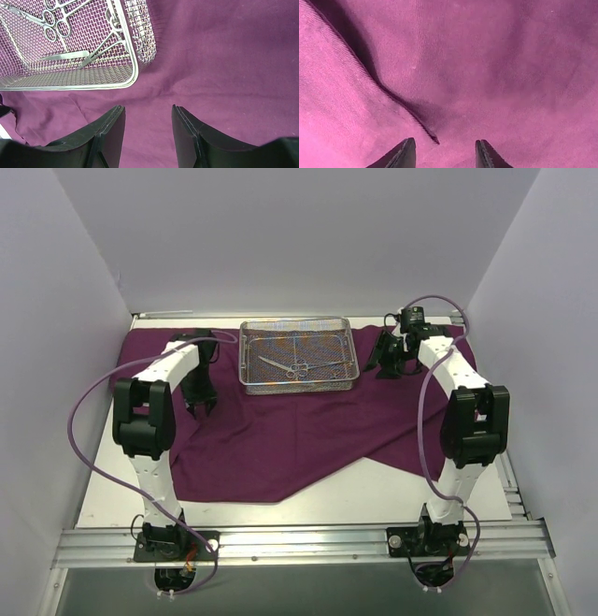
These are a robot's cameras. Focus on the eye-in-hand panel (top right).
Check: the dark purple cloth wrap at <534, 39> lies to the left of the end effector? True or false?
false
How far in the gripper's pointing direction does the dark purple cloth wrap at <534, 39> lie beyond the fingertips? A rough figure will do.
I'd say 0.02 meters.
